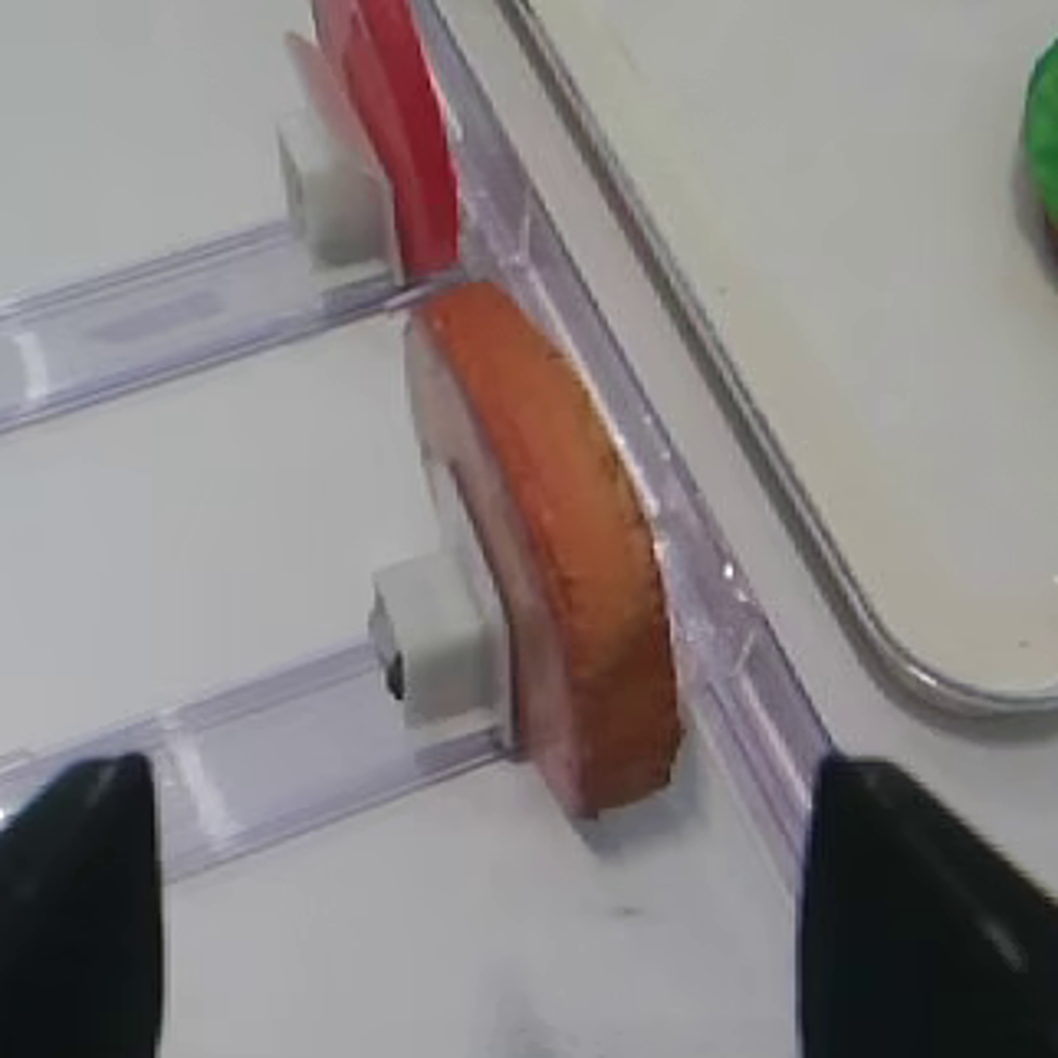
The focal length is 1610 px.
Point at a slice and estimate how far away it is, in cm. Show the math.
Location: (507, 418)
Endpoints: (469, 288), (639, 799)
Apparent size = √((639 - 469)² + (799 - 288)²) = 539 px
Physical size ≈ 9.1 cm
Depth = focal length × physical size / apparent size = 1610 × 9.1 / 539 = 27.2 cm
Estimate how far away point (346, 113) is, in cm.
35.1
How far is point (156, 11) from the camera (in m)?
0.44
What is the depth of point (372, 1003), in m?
0.30
